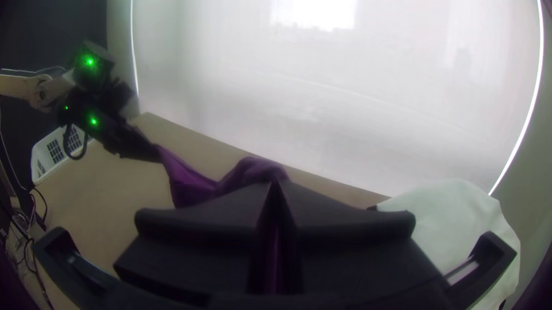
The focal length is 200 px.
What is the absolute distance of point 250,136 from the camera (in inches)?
29.14

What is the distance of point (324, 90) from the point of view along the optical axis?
55.3 cm

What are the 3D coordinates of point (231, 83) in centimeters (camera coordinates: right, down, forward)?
(-16.0, -17.2, 67.6)

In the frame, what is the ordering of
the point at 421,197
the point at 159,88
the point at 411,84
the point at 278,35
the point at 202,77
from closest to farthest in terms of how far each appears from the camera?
the point at 421,197 → the point at 411,84 → the point at 278,35 → the point at 202,77 → the point at 159,88

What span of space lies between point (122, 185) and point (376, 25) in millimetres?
807

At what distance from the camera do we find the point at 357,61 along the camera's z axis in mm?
478

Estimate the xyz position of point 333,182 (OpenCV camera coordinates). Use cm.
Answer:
(15.5, 14.0, 51.4)

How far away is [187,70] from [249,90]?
0.313 meters

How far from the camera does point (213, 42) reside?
633 mm

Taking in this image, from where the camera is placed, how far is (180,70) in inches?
29.83

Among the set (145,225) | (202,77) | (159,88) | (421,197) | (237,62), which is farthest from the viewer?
(159,88)

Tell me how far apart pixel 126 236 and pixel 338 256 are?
0.468 metres

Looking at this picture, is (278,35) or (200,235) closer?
(200,235)

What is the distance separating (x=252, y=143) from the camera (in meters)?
0.750

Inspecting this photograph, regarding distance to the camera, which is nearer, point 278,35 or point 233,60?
point 278,35

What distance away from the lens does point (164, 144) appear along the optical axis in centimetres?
59.4

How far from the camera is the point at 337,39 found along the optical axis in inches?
18.67

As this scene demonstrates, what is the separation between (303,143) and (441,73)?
1.627ft

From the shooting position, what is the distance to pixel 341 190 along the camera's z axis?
49.0 cm

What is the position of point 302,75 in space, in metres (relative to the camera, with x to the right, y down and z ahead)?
(0.075, -0.165, 0.561)

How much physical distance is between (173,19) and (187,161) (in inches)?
23.55

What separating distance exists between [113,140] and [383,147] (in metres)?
0.657
